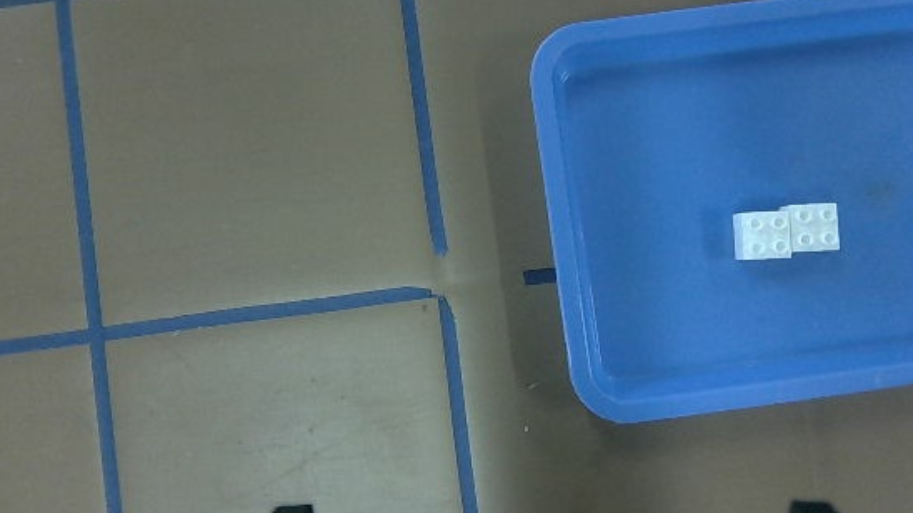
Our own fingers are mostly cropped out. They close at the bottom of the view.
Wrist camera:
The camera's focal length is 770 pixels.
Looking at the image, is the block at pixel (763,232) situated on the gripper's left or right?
right
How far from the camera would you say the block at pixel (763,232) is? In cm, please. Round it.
52
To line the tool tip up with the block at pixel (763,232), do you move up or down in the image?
up
